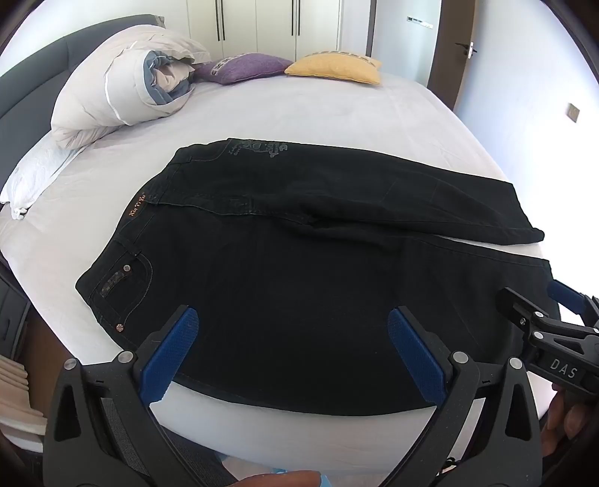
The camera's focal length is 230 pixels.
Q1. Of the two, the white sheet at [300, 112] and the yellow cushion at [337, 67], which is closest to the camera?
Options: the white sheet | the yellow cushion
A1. the white sheet

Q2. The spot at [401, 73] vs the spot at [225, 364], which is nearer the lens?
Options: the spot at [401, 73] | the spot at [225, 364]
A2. the spot at [225, 364]

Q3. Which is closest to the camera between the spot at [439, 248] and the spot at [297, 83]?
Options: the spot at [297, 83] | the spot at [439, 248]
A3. the spot at [439, 248]

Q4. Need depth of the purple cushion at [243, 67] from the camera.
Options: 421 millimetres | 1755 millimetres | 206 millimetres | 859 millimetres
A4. 859 millimetres

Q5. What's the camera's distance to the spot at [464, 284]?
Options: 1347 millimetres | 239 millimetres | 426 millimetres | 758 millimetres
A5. 239 millimetres

